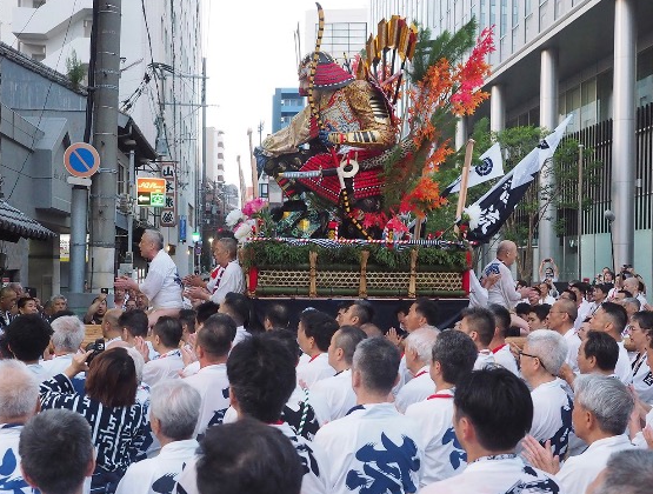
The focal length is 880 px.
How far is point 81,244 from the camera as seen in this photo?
37.1ft

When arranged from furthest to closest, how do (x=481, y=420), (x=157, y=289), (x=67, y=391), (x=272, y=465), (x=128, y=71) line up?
(x=128, y=71), (x=157, y=289), (x=67, y=391), (x=481, y=420), (x=272, y=465)

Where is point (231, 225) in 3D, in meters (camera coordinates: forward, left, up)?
(12.10, 1.31, 0.30)

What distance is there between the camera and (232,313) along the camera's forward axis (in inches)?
319

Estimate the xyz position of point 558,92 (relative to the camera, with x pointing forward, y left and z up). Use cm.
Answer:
(3662, -954, 636)

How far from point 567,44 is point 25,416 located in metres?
32.0

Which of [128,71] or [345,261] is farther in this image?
[128,71]

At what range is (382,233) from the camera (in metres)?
12.6

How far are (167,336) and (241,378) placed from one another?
9.60 feet

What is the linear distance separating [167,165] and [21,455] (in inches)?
1298

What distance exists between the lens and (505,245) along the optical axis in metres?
10.9

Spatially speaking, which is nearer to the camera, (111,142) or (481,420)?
(481,420)

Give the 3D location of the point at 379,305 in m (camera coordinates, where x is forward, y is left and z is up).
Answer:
(11.07, -0.67, -0.74)

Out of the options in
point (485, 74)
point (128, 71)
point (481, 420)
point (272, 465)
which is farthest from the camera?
point (128, 71)

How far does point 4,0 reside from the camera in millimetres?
33900

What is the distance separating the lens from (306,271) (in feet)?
35.2

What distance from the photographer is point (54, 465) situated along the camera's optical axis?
307 centimetres

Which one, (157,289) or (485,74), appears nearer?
(157,289)

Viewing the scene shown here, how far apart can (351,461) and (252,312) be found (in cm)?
577

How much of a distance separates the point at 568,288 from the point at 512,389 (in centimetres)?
1154

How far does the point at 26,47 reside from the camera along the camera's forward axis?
34.5m

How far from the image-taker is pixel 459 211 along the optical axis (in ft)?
38.9

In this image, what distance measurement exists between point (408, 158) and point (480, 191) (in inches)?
694
